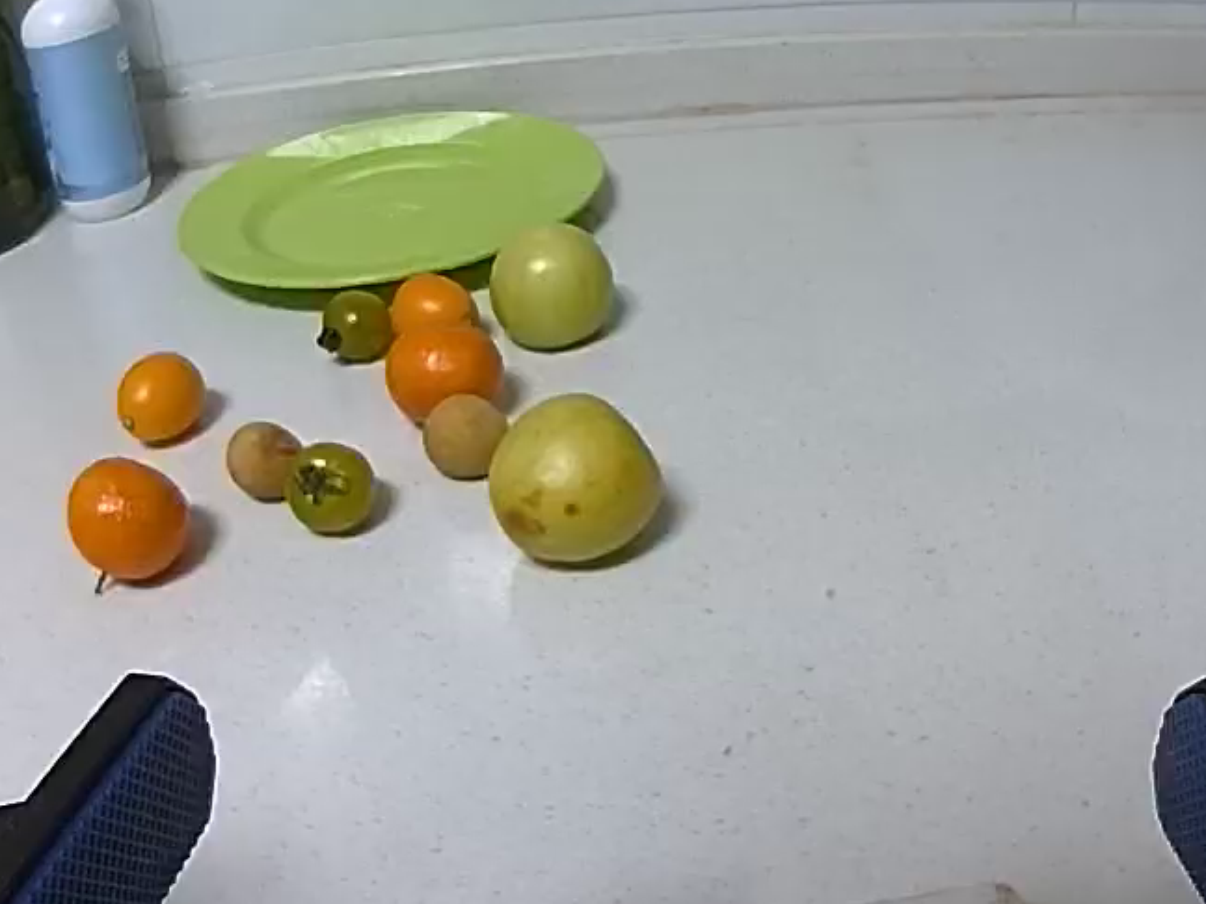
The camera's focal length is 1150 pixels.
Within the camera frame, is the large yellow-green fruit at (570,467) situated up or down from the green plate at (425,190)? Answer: Down
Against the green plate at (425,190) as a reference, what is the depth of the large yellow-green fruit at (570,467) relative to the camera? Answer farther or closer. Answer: Closer
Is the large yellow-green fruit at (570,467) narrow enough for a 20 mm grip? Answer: No
